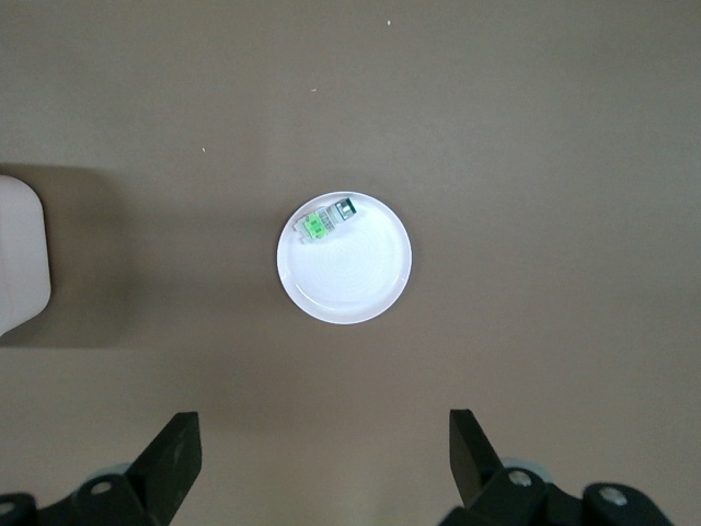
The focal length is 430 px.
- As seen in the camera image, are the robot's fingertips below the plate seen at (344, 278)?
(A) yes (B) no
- A
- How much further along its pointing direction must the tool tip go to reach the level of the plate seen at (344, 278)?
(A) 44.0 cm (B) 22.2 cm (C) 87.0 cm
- A
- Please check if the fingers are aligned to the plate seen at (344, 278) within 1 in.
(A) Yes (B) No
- A
